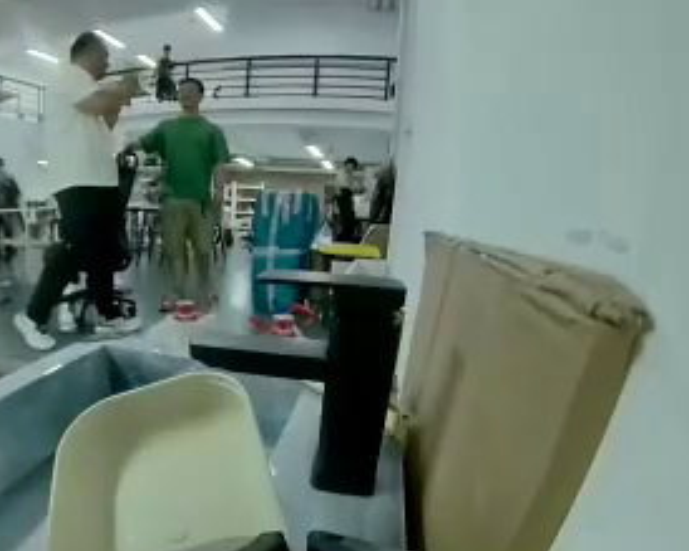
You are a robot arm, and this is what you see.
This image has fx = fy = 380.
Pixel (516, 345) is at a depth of 17.8 cm.
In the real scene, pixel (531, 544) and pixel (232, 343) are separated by 21.3 cm, point to point.
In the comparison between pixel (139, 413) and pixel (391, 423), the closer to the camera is pixel (139, 413).
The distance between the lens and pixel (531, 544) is 11.7 cm.
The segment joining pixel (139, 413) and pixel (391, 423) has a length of 26.7 cm.
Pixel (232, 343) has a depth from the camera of 25.4 cm.
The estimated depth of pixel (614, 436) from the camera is 10.0 cm.
